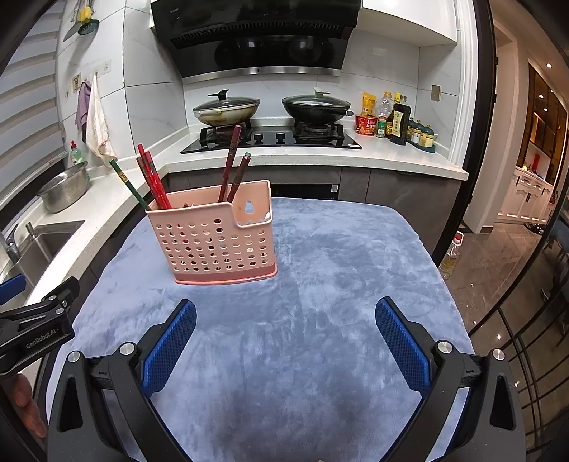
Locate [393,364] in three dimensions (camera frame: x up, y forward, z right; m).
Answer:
(-0.171, 0.223, 0.140)

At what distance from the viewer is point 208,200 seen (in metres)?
0.337

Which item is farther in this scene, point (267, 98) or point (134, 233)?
point (267, 98)

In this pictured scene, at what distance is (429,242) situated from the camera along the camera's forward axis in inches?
40.09

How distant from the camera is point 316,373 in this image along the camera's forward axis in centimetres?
22.8

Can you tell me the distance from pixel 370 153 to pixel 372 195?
6.88 inches

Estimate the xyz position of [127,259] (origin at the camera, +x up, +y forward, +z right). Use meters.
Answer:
(-0.059, 0.400, -0.348)

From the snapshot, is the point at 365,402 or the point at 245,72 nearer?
the point at 365,402

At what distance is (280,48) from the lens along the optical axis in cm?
84.0

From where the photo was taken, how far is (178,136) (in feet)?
3.510

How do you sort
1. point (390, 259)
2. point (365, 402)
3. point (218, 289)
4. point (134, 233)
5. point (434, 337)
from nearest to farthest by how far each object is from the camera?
1. point (365, 402)
2. point (434, 337)
3. point (218, 289)
4. point (390, 259)
5. point (134, 233)

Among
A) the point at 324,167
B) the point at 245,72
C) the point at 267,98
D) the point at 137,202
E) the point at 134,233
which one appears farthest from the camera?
the point at 267,98

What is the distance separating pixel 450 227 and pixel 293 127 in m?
1.030

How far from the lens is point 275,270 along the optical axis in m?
0.368

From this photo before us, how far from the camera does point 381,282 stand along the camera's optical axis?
0.333m

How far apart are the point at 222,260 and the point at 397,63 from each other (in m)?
1.460

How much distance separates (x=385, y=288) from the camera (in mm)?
323

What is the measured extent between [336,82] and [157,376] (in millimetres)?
1395

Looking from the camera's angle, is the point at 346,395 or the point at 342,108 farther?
the point at 342,108

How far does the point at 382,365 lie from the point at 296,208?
0.399 m

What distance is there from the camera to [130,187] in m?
0.242

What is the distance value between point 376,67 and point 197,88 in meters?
1.066

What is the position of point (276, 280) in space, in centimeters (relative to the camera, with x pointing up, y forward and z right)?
(-7.9, 35.5, -1.3)
